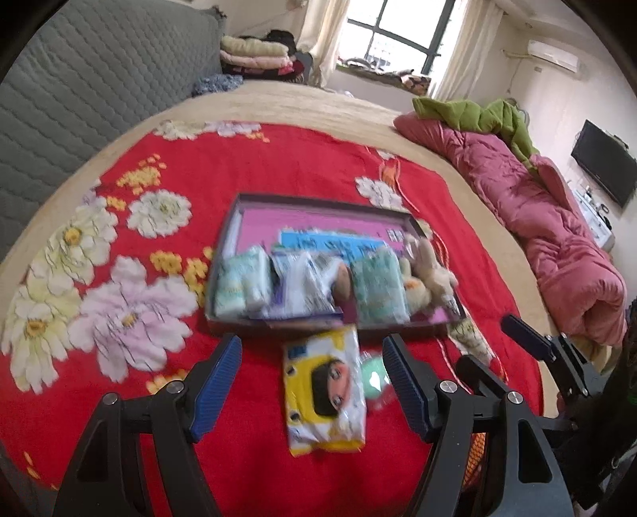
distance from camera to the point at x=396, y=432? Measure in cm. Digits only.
20.1

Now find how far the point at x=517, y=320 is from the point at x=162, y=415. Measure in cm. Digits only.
23.7

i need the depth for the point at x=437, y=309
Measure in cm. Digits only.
30.5

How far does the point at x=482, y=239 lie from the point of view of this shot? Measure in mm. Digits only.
515

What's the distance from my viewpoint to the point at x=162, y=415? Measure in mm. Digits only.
58

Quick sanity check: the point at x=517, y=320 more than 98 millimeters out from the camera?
Yes

